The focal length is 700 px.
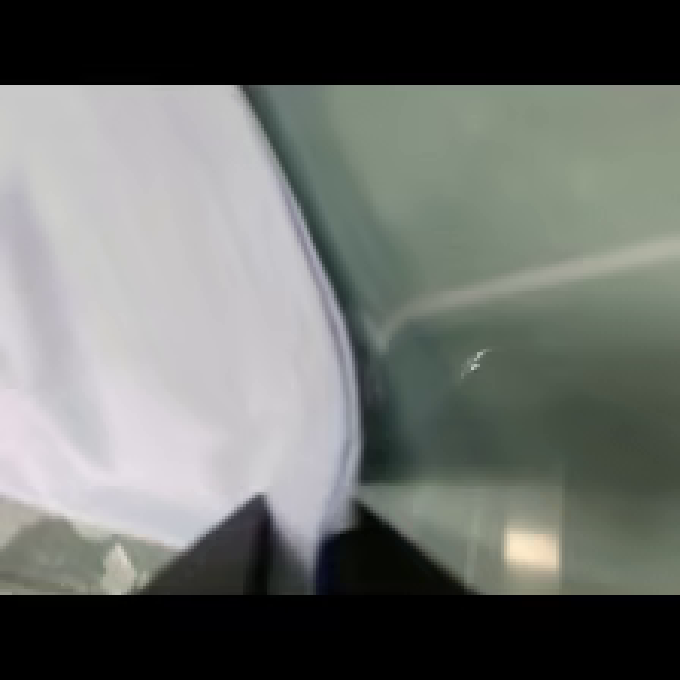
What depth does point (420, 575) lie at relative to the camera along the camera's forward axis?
13.6 centimetres
